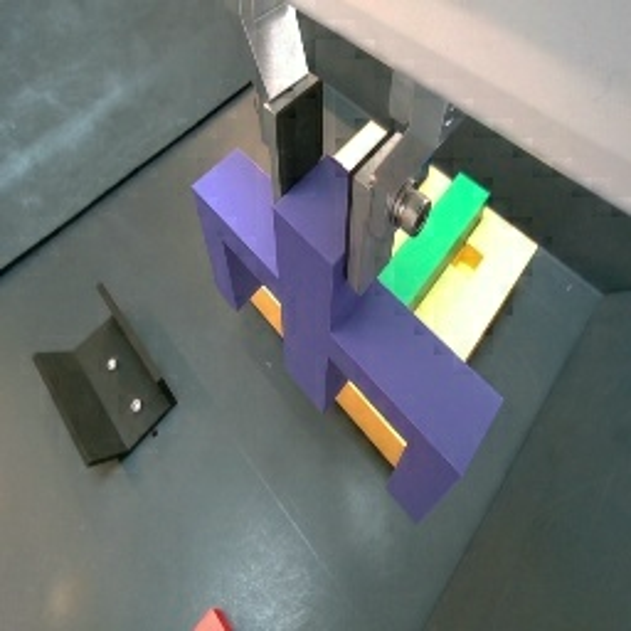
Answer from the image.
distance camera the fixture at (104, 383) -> 40.8 cm
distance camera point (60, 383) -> 38.3 cm
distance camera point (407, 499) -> 19.1 cm
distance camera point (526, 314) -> 43.5 cm
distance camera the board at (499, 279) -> 39.0 cm
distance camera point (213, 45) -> 58.7 cm
